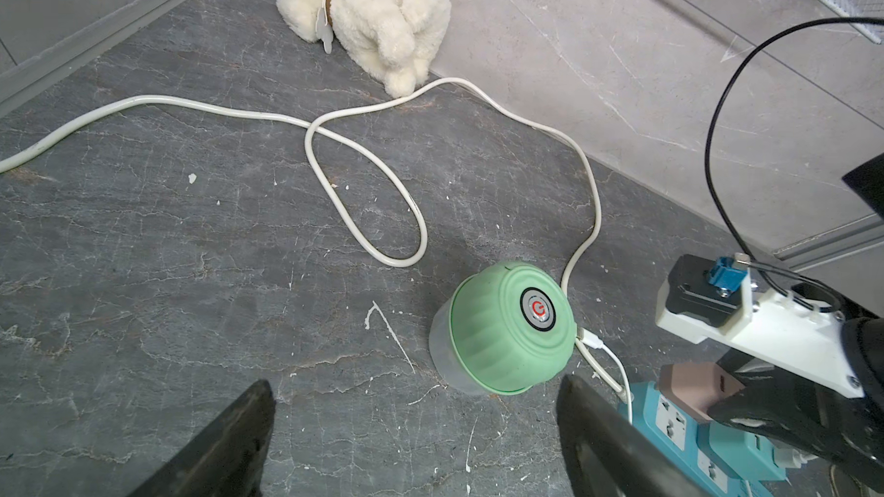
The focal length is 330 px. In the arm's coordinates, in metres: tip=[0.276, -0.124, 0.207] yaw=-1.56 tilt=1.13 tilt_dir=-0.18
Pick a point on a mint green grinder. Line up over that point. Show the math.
Mint green grinder: pixel (501, 339)
Where the gripper would land: (320, 440)
Error right in the picture ≈ 0.096 m
Error up in the picture ≈ 0.050 m
Picture right, in the arm's axes = (cos(yaw), sin(yaw)) = (cos(-1.56), sin(-1.56)) = (0.011, -1.000)
Picture up, in the arm's axes = (-sin(yaw), cos(yaw)) = (1.000, 0.011)
Move = error right × picture right + error up × picture up = 0.096 × (0.011, -1.000) + 0.050 × (1.000, 0.011) = (0.051, -0.095) m
Target = tip + move = (0.276, -0.124) + (0.051, -0.095) = (0.327, -0.219) m
Length of the move = √(0.051² + (-0.095)²) = 0.108 m
Lined up to begin with (within 0.02 m)? 0.108 ≥ 0.02, so no
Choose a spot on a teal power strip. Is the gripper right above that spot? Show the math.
Teal power strip: pixel (661, 420)
Where the gripper would land: (320, 440)
Error right in the picture ≈ 0.321 m
Error up in the picture ≈ 0.019 m
Picture right, in the arm's axes = (cos(yaw), sin(yaw)) = (cos(-1.56), sin(-1.56)) = (0.011, -1.000)
Picture up, in the arm's axes = (-sin(yaw), cos(yaw)) = (1.000, 0.011)
Move = error right × picture right + error up × picture up = 0.321 × (0.011, -1.000) + 0.019 × (1.000, 0.011) = (0.023, -0.321) m
Target = tip + move = (0.276, -0.124) + (0.023, -0.321) = (0.299, -0.445) m
Length of the move = √(0.023² + (-0.321)²) = 0.322 m
Lined up (within 0.02 m)? 0.322 ≥ 0.02, so no
